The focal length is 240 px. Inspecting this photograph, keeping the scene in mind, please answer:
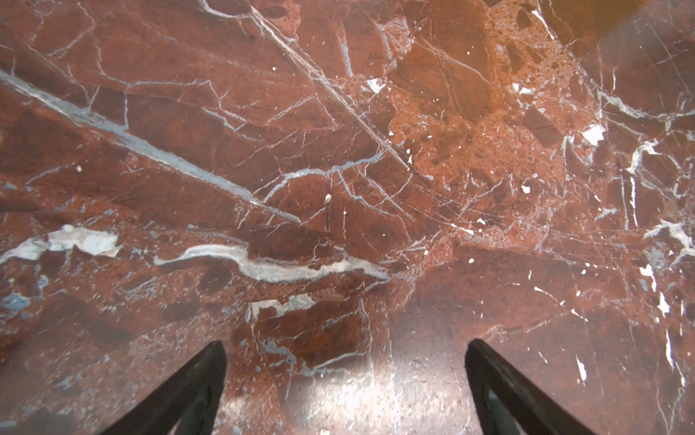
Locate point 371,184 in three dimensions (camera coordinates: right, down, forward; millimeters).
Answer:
(16, -19, 152)

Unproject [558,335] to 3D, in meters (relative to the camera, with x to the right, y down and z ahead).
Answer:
(0.137, 0.072, 0.157)

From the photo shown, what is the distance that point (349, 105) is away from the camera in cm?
15.8

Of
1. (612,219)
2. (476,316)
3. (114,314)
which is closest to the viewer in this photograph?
(114,314)

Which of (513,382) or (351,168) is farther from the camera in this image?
(351,168)

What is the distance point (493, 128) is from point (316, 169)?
128 millimetres

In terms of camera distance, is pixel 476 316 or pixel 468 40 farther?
pixel 468 40

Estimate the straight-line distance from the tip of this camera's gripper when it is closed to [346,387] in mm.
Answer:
53

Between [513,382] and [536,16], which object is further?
[536,16]

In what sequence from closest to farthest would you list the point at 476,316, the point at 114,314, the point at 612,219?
1. the point at 114,314
2. the point at 476,316
3. the point at 612,219

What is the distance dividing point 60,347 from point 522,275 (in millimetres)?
257

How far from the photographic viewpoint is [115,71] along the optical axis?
13.9 centimetres

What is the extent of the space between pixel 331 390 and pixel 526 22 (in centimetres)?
28.1

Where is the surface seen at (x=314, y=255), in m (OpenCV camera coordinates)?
(-0.018, 0.021, 0.141)

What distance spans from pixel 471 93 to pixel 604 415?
0.213m

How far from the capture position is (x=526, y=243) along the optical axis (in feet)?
0.536

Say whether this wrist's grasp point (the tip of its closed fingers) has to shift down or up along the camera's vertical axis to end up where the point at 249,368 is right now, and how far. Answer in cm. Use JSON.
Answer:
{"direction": "down", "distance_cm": 2.3}

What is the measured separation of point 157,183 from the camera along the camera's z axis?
0.133 meters

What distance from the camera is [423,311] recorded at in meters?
0.146

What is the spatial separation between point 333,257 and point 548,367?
0.150 metres

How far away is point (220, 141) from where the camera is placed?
142mm

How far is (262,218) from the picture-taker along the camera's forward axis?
139 millimetres

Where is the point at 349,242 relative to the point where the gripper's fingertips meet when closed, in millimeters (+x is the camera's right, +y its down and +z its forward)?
(2, -36, 51)

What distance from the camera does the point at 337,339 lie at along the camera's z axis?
13.6cm

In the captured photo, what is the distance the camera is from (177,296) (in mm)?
127

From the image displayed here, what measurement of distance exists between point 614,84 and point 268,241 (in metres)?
0.289

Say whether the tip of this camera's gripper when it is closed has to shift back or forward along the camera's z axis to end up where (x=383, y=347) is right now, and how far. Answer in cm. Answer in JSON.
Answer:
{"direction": "forward", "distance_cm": 4.5}
